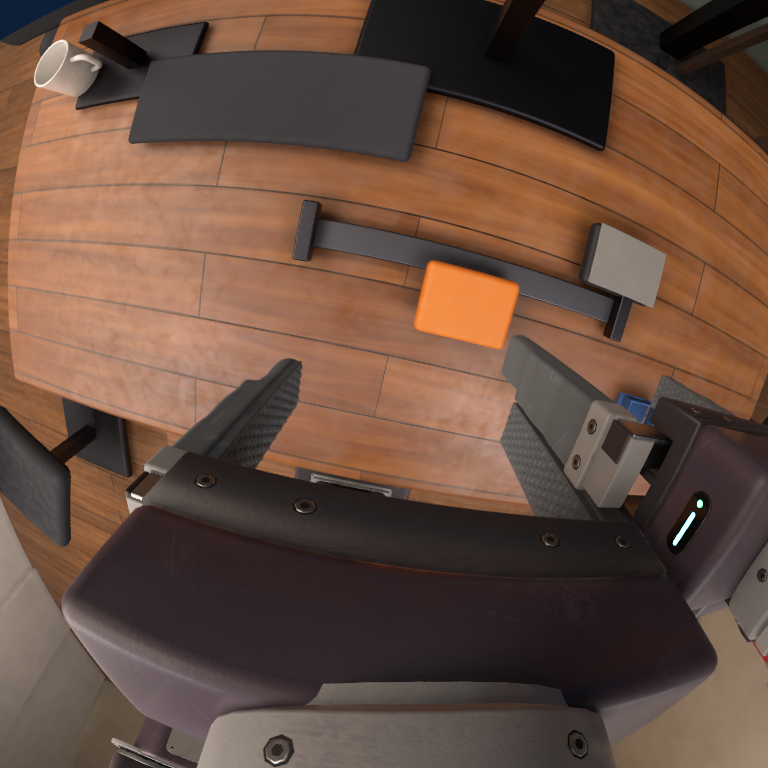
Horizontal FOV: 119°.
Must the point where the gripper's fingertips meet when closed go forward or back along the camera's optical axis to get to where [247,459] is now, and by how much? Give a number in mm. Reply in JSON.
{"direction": "back", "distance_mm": 70}

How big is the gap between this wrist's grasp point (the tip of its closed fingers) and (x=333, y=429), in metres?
0.40

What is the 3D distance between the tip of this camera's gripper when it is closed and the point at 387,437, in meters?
0.40

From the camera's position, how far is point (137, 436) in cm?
146.0

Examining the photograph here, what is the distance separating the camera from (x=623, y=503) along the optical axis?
9.9cm

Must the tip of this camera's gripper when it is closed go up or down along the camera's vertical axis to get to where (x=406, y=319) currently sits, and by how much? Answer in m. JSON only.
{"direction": "up", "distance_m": 0.099}

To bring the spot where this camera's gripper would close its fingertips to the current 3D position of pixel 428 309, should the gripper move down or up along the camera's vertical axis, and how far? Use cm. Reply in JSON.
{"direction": "up", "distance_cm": 10.0}

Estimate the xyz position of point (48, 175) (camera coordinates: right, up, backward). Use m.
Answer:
(-0.636, 0.395, -0.414)

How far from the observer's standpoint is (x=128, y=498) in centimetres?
6.8

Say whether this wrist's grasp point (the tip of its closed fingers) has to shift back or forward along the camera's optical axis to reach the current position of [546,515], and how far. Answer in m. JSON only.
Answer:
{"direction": "back", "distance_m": 0.064}

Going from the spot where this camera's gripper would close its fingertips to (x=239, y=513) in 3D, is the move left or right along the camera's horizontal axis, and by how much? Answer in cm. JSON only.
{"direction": "left", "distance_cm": 3.7}

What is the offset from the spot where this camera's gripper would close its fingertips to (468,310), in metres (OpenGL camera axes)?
(0.093, 0.100, -0.255)

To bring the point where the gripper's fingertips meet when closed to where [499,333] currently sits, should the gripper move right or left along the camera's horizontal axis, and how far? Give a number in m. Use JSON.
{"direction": "right", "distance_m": 0.135}

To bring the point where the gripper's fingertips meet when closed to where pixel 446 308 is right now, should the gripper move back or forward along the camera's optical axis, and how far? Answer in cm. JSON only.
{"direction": "forward", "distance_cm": 25.5}

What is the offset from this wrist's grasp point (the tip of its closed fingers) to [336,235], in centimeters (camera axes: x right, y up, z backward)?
(-7.3, 20.3, -26.8)

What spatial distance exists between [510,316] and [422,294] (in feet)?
0.38

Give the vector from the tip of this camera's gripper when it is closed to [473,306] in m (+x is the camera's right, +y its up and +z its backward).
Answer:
(0.099, 0.105, -0.253)

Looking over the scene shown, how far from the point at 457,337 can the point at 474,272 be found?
0.275 feet

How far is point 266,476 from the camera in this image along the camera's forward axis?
0.07m

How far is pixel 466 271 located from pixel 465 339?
0.09m
